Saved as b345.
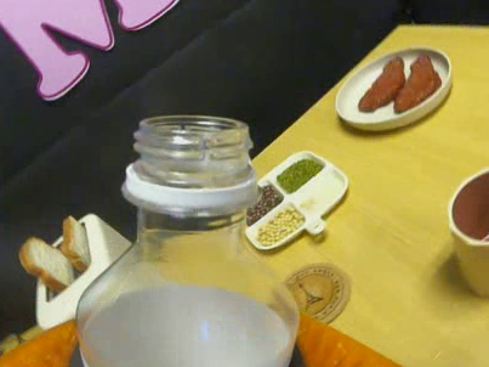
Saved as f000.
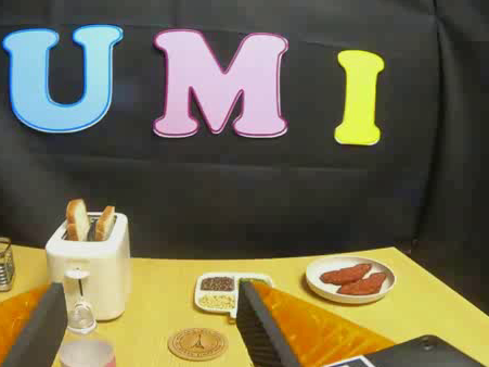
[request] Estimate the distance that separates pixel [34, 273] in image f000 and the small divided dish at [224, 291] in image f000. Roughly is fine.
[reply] 408mm.
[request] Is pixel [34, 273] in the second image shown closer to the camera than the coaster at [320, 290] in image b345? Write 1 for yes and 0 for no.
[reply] 0
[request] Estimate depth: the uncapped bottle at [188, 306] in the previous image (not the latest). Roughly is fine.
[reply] 92mm.
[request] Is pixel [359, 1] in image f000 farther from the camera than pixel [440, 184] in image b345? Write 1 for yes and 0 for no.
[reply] 1
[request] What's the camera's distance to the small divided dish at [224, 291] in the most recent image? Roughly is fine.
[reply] 668mm.
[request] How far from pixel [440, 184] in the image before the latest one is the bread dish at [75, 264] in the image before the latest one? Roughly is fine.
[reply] 433mm.
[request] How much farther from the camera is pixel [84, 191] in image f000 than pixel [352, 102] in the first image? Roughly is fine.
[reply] 156mm.
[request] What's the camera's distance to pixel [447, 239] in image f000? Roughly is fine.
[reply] 1071mm.
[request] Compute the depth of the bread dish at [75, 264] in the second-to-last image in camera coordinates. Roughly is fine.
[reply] 414mm.
